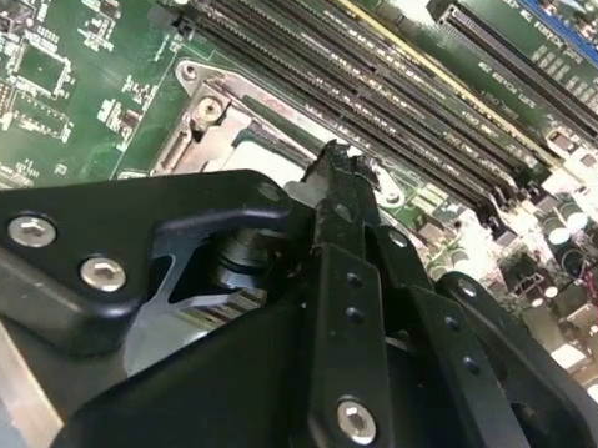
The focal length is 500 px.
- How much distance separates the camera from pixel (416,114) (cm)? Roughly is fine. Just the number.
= 18
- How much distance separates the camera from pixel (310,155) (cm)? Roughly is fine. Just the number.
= 19
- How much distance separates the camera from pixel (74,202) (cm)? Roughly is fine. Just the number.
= 8
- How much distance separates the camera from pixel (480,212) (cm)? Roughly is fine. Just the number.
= 20
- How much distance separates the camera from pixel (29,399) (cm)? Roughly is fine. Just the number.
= 7
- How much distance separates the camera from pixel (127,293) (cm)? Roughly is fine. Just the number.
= 7
